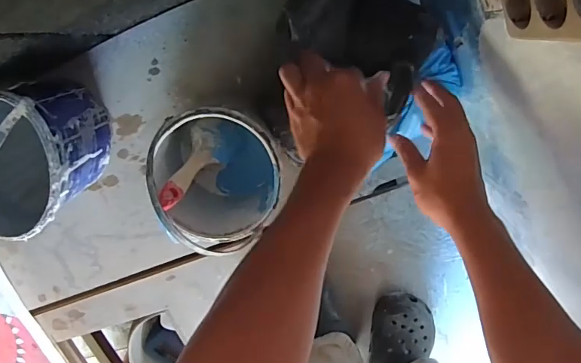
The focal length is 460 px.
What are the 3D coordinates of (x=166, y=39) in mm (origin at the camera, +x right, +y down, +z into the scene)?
(-183, -201, 629)

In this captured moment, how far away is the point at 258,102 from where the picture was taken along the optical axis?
2.173 feet

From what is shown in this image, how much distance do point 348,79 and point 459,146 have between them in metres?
0.126

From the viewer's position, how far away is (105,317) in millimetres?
771

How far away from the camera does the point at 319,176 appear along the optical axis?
0.385 metres

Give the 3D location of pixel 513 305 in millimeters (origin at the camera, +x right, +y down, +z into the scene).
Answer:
(181, 105, 340)

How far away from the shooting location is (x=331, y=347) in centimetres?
65.8

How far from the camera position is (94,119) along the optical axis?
61.9cm

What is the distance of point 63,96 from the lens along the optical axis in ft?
1.859

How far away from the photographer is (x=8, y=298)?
0.760 m

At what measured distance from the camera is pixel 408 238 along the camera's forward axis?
71.7 centimetres

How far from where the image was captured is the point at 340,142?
0.396 m

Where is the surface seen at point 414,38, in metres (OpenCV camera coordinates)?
(0.144, -0.171, 0.515)
